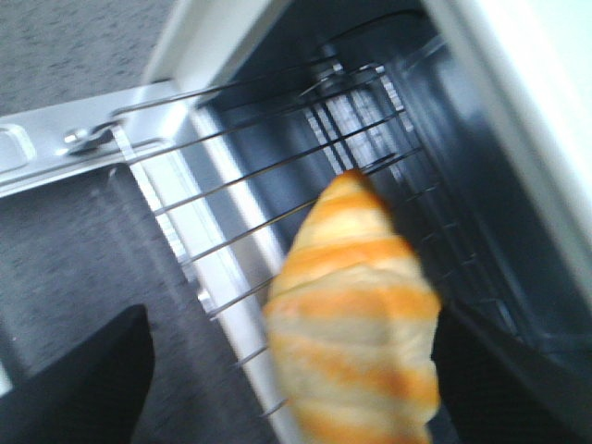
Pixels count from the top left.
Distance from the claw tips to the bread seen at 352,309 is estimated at 5cm.
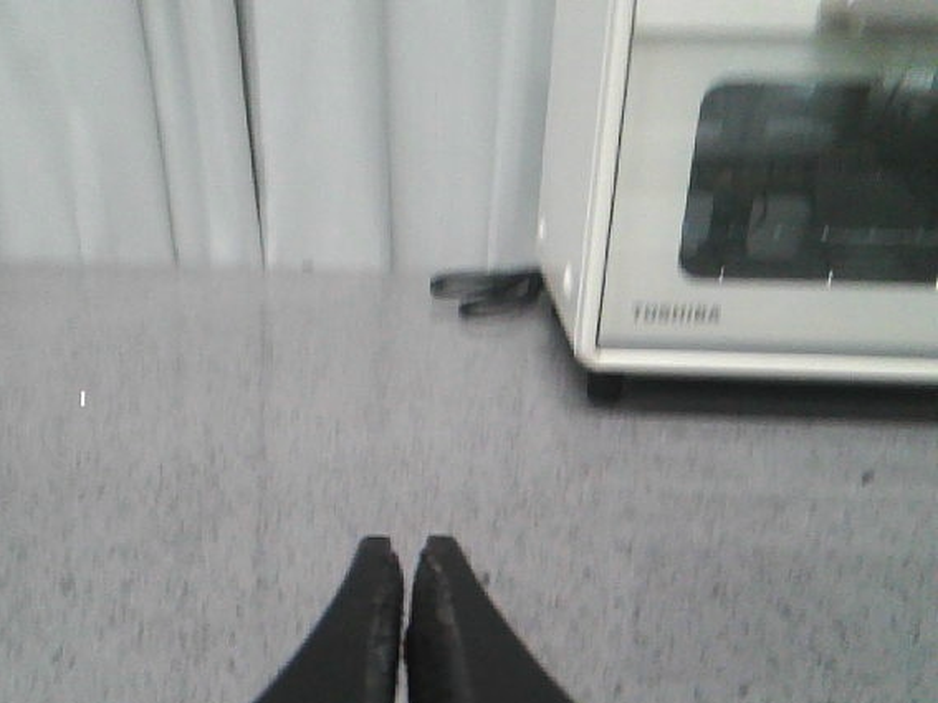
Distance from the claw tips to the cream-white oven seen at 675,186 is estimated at 30cm.
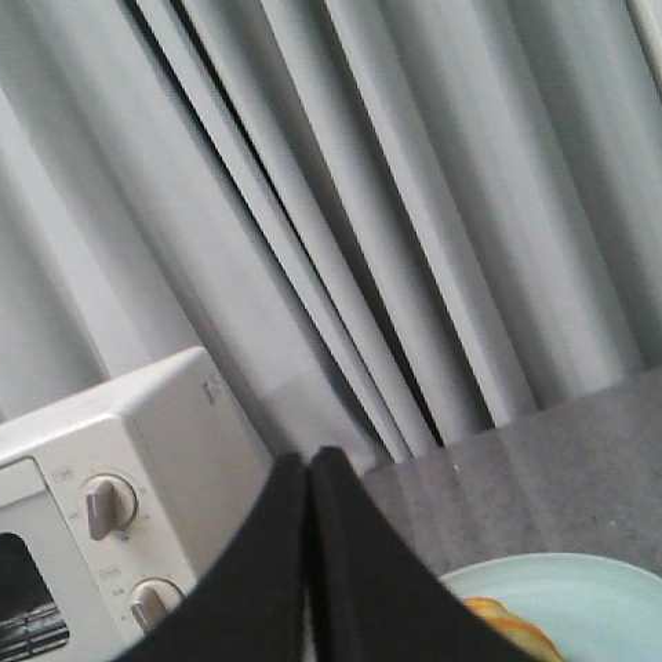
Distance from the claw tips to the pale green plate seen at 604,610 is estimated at 32cm.
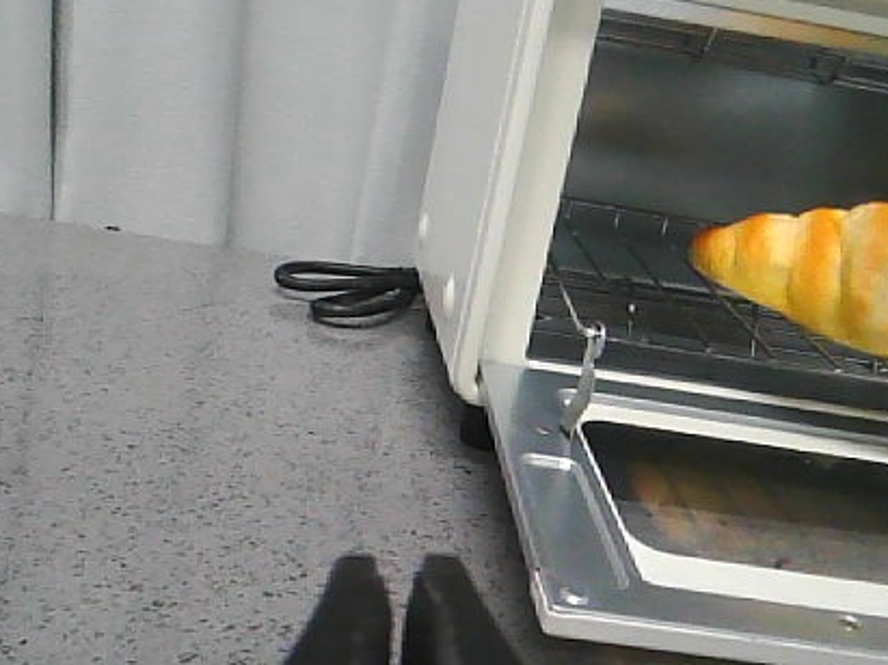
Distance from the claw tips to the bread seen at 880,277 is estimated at 31cm.
